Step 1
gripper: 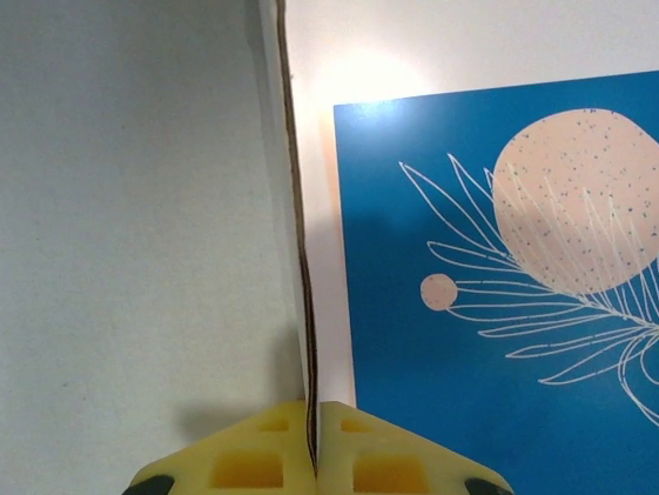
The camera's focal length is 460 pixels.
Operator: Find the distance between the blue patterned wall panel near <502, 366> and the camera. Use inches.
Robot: 17.8
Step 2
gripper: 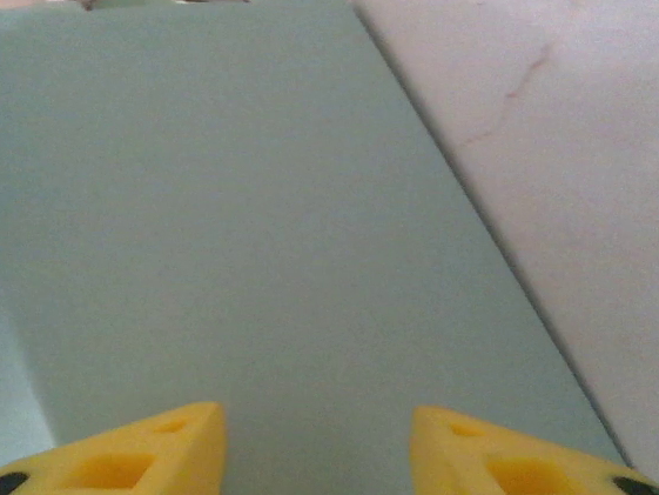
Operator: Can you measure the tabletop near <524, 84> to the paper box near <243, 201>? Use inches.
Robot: 3.4
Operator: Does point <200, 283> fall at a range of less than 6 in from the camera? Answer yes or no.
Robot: yes
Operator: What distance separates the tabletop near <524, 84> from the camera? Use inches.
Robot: 5.2
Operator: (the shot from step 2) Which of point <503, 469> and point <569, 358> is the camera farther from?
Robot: point <569, 358>
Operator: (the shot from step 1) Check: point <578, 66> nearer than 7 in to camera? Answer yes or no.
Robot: no
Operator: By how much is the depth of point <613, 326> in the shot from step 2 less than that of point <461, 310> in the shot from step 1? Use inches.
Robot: 12.6
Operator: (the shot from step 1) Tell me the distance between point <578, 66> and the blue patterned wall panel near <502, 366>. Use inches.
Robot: 11.5
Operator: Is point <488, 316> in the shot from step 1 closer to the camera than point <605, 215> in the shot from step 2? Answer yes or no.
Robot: no
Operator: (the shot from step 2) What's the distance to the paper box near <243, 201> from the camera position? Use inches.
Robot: 4.7
